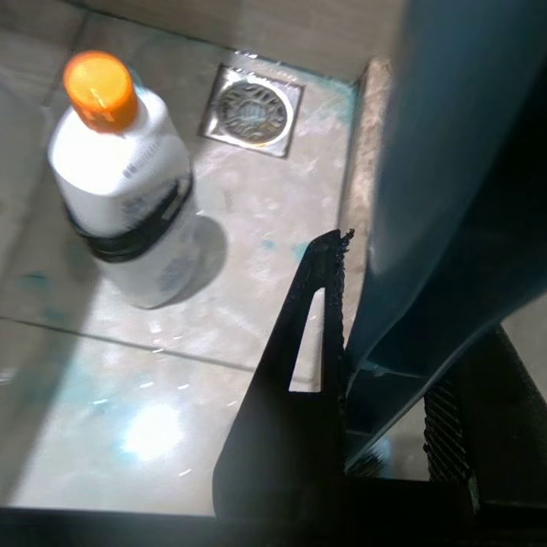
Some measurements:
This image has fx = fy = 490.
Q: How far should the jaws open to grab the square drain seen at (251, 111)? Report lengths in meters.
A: Something like 0.101 m.
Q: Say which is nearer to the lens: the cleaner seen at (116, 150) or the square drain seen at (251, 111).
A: It looks like the cleaner is nearer.
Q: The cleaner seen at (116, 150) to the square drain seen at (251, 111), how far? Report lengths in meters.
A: ~0.329 m
